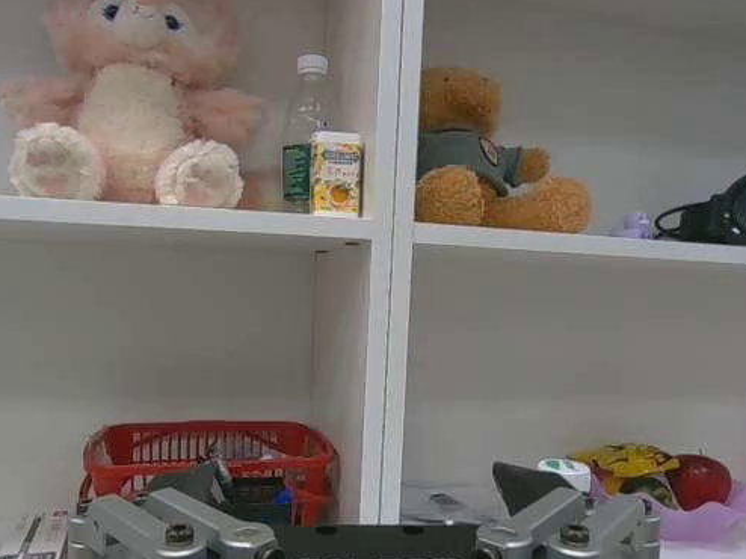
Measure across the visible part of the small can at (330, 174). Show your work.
Actual size ≈ 4.5 cm
Edge pixels: (311, 174), (361, 174)
Size in pixels = 361 - 311 = 50 px
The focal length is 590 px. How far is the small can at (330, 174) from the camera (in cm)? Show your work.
Depth = focal length · actual size / size in pixels = 590 · 4.5 / 50 = 53.1 cm
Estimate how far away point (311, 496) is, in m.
0.582
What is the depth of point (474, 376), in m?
0.809
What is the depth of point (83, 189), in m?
0.484
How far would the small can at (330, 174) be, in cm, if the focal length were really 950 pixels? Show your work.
Depth = focal length · actual size / size in pixels = 950 · 4.5 / 50 = 85.5 cm
